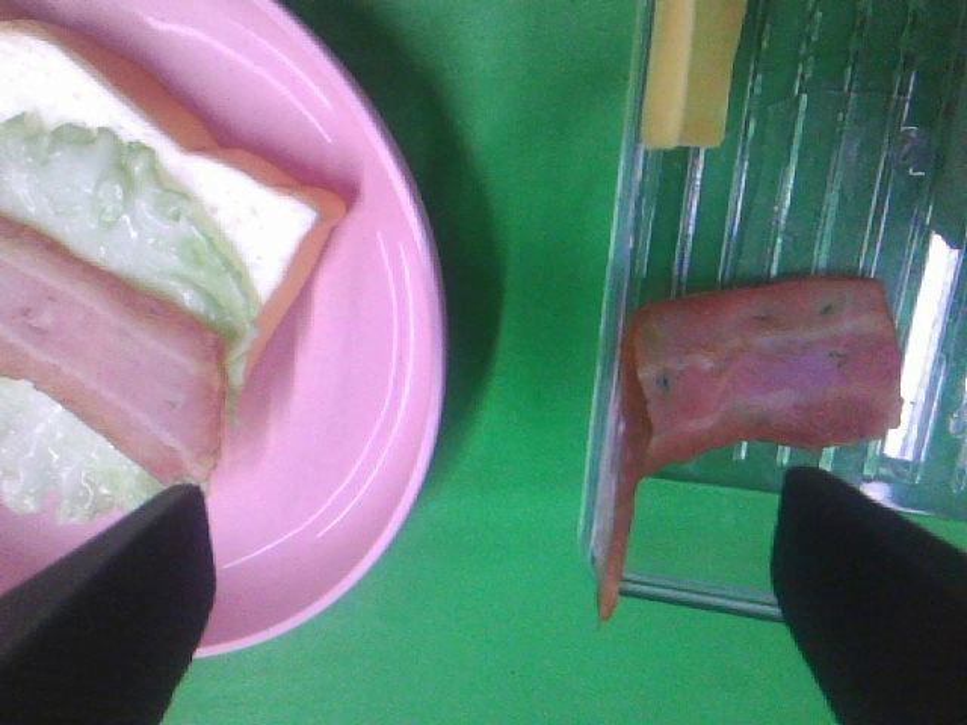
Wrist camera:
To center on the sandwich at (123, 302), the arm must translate left.
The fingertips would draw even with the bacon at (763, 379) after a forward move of 74 mm.
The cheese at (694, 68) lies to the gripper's right.
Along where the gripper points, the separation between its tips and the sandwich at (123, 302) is 84 mm.
